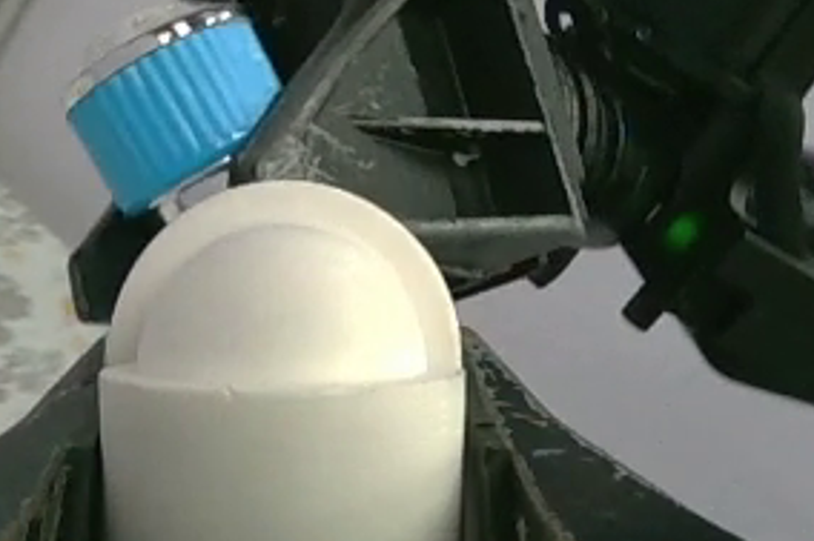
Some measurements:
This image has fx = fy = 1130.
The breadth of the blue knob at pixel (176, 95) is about 35 mm.
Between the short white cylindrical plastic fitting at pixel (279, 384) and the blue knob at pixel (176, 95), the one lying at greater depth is the blue knob.
